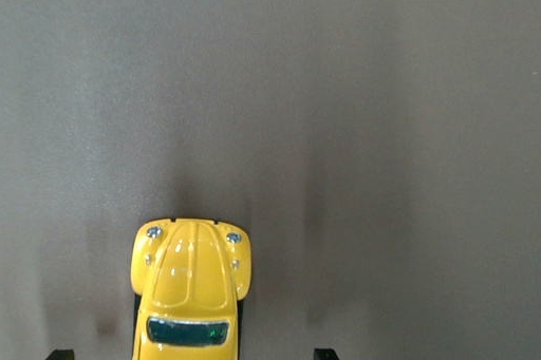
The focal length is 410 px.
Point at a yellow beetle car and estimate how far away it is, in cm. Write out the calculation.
Location: (190, 265)
Endpoints: (134, 334), (237, 338)
Span in pixels = sqrt((237 - 134)^2 + (338 - 334)^2) = 103 px
True span: about 3.9 cm
Depth = focal length * true span / span in pixels = 410 * 3.9 / 103 = 15.5 cm
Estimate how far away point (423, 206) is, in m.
0.181
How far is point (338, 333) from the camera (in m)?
0.184
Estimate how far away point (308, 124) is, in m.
0.175
